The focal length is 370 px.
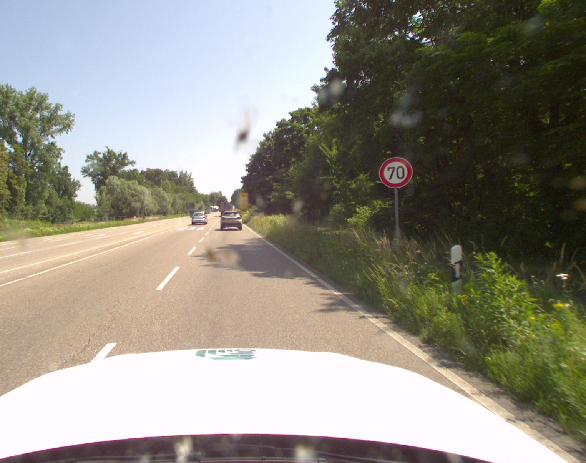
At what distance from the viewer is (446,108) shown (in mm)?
11117

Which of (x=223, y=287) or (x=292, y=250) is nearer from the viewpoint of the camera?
(x=223, y=287)

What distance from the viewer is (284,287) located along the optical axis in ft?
25.0

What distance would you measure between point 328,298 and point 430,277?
1.71 meters

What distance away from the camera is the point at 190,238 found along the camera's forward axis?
21.7 metres

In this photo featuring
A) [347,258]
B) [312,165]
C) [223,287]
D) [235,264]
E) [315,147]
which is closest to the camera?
[223,287]

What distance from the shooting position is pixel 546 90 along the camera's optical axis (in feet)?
27.6

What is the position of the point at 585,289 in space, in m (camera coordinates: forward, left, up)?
(9.18, -5.88, -1.13)

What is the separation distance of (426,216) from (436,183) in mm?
1990

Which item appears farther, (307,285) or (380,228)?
(380,228)

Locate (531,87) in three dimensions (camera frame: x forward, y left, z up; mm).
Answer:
(7002, -3863, 2410)

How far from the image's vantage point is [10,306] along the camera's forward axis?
224 inches

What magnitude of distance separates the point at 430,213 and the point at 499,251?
5.80 metres

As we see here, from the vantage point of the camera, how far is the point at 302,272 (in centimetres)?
957

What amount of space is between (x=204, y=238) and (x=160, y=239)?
267 centimetres

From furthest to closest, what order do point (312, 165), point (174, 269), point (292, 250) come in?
point (312, 165)
point (292, 250)
point (174, 269)

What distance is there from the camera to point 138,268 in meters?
10.0

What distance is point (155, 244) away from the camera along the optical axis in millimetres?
17633

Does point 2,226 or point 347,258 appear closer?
point 347,258

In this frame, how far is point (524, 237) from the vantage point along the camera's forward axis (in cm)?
1464

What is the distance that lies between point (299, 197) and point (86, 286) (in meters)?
43.3

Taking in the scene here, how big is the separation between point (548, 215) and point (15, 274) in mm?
15548

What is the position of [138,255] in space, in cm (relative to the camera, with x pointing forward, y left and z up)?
(1302, 577, -89)
